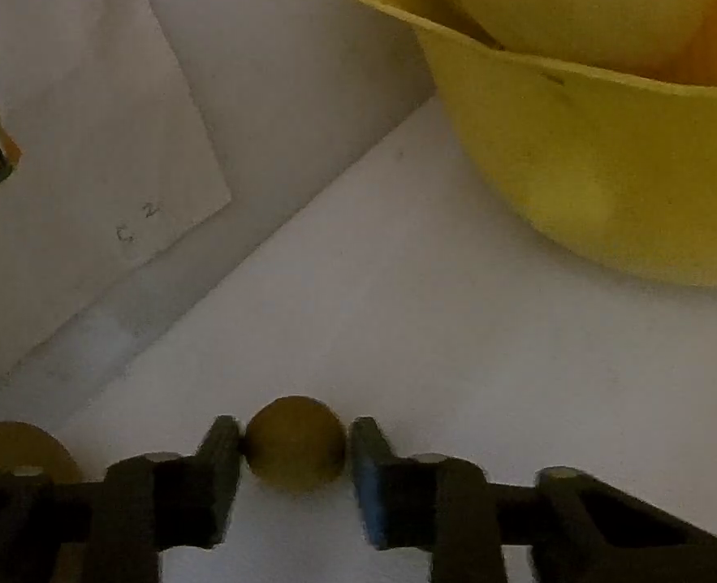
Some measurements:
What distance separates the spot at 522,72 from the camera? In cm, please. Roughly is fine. 11 centimetres.
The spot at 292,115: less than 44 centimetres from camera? Yes.
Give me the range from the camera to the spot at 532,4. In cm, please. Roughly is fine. 9 centimetres.
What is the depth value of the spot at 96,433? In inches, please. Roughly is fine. 7 inches.
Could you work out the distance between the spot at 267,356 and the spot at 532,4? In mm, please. 138 millimetres.
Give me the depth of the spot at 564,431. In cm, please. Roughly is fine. 16 centimetres.
